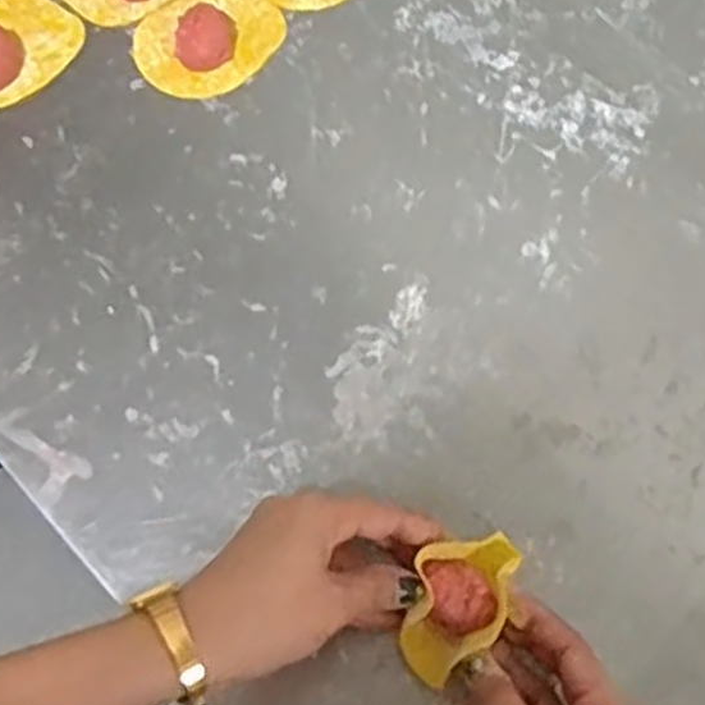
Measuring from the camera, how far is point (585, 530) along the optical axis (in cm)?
50.0

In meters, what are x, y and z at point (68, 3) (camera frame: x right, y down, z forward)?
(-0.173, -0.213, 0.604)

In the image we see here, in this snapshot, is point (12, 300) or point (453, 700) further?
point (12, 300)

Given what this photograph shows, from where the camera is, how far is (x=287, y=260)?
1.812ft

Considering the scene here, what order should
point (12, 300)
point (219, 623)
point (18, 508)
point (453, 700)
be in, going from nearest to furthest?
1. point (219, 623)
2. point (453, 700)
3. point (12, 300)
4. point (18, 508)

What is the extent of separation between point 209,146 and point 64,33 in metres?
0.120

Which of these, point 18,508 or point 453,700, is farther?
point 18,508

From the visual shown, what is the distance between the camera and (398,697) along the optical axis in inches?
19.05

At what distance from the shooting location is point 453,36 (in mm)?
590

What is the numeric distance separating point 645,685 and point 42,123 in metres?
0.443

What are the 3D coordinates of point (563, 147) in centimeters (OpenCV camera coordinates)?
(12.2, -11.8, 56.6)

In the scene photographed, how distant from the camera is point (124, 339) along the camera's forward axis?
1.774ft

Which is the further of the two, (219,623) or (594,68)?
(594,68)

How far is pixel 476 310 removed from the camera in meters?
0.537

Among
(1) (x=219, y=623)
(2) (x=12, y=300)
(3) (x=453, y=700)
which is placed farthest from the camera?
(2) (x=12, y=300)

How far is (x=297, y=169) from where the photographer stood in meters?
0.569

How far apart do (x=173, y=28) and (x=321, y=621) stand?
1.176 ft

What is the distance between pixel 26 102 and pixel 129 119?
0.209 feet

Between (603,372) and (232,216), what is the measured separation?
22.1 centimetres

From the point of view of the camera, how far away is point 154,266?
0.554 metres

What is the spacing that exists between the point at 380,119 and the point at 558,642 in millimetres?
302

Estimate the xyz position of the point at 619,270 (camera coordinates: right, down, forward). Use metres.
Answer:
(0.147, -0.045, 0.541)

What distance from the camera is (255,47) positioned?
0.595 meters
